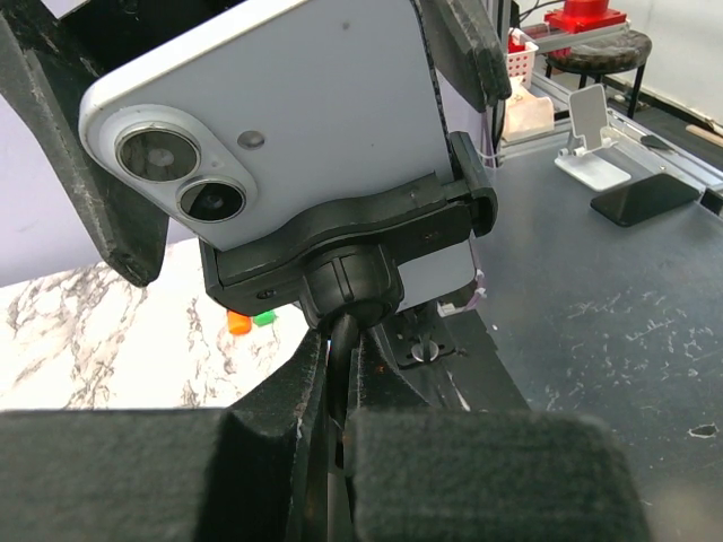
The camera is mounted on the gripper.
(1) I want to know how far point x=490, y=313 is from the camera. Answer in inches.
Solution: 21.3 inches.
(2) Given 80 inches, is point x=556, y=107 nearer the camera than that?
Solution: Yes.
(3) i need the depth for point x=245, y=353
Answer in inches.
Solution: 21.6 inches.
